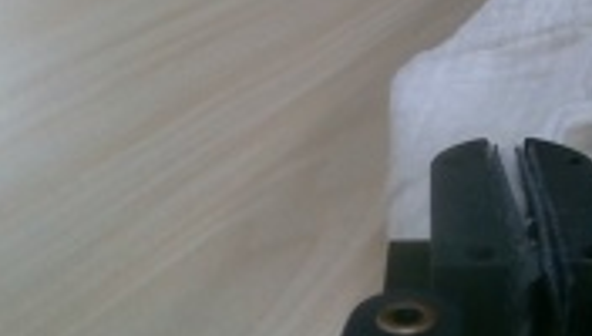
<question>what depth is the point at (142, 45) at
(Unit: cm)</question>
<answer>33.6 cm</answer>
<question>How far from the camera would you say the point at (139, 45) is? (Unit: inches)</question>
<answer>13.2 in</answer>
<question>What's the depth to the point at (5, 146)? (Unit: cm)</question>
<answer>28.8 cm</answer>
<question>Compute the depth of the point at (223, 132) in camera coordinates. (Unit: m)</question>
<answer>0.300 m</answer>
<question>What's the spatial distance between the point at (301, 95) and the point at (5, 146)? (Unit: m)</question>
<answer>0.113 m</answer>
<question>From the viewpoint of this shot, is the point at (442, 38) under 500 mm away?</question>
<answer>yes</answer>
